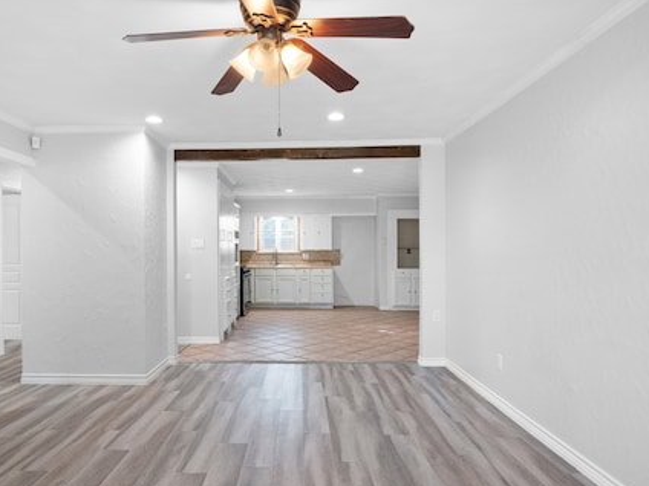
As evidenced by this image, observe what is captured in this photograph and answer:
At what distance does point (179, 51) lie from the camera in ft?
8.51

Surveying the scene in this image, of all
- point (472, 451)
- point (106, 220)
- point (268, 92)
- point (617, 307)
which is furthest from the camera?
point (106, 220)

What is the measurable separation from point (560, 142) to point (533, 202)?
0.45 meters

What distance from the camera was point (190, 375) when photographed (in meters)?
4.34

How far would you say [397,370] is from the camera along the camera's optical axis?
466 cm

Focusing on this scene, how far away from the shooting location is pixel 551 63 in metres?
2.97

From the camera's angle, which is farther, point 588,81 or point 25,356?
point 25,356

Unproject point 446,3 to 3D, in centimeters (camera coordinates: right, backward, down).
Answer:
(56, -226, -113)

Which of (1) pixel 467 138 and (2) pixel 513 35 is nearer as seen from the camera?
(2) pixel 513 35

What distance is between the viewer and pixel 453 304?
185 inches

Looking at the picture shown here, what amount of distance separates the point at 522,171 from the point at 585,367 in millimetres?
1406

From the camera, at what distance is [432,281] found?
492cm

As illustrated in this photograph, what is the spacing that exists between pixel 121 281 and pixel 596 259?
11.9 feet

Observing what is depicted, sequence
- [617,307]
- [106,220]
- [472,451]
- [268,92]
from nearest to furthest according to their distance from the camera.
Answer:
[617,307]
[472,451]
[268,92]
[106,220]

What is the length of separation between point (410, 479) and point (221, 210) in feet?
14.6

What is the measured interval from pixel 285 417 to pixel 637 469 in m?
2.07

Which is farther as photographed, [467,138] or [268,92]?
[467,138]

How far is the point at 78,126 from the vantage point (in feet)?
13.0

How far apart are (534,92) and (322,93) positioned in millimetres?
1431

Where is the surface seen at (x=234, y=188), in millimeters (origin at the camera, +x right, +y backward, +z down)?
(-1731, -8432, -1016)

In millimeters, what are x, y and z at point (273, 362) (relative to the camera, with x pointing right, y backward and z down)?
(-581, -4834, 1330)

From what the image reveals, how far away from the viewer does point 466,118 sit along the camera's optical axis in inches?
166

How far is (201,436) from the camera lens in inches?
114
